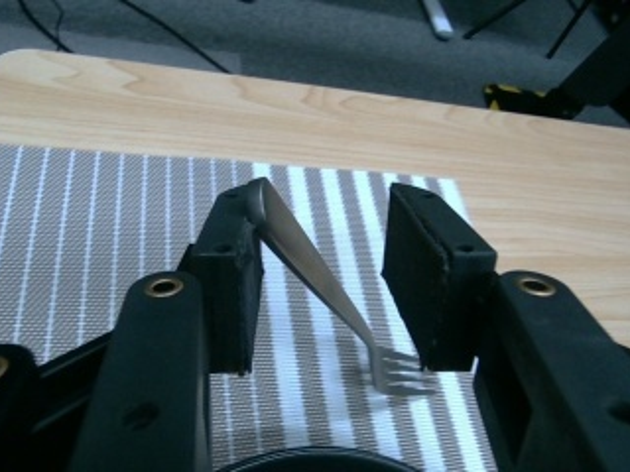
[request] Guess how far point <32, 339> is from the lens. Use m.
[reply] Looks like 0.181 meters.
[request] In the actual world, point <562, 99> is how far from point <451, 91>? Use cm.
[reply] Straight line: 35.3 centimeters.
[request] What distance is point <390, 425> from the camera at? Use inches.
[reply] Roughly 8.4 inches from the viewpoint.
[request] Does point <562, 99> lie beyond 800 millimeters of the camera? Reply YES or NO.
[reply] YES
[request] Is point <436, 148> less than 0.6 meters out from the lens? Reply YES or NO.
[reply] YES
